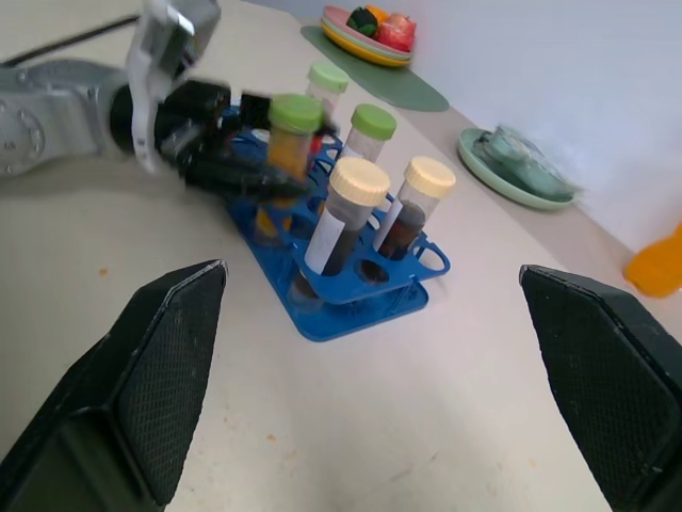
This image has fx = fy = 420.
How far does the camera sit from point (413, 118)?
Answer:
698 millimeters from the camera.
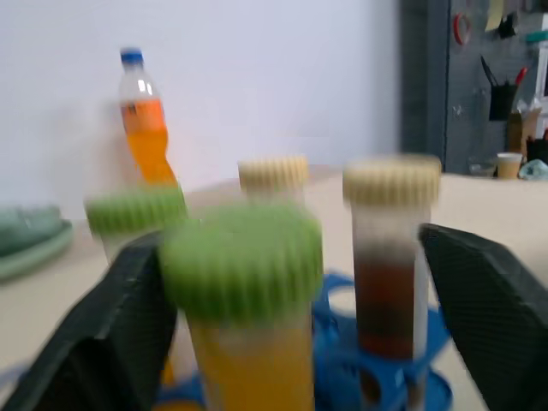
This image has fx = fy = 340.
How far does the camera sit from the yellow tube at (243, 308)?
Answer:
67 millimeters from the camera.
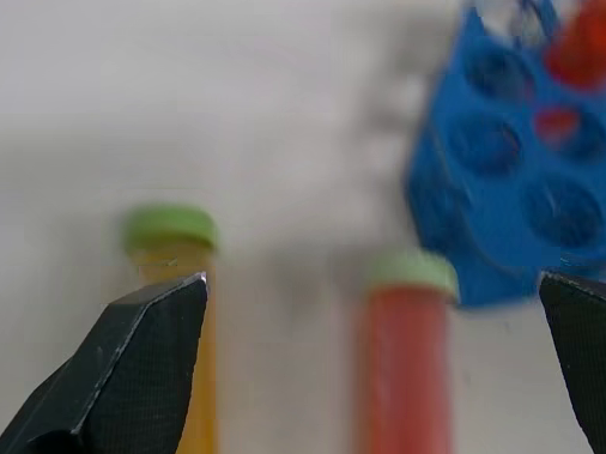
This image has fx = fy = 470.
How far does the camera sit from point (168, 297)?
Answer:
83 millimeters from the camera.
